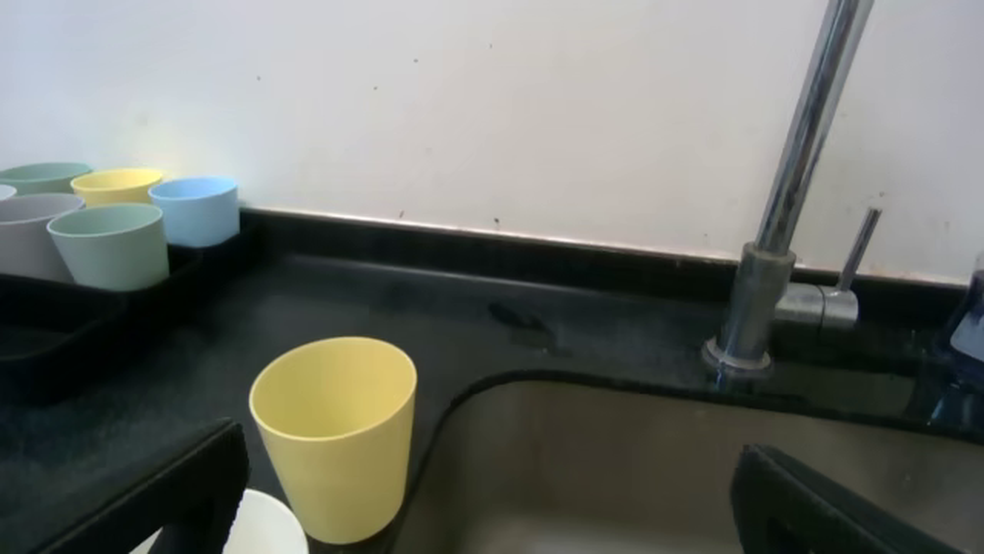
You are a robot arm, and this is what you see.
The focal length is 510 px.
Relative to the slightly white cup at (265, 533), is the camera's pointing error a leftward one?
no

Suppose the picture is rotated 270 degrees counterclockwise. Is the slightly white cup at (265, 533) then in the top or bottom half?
top

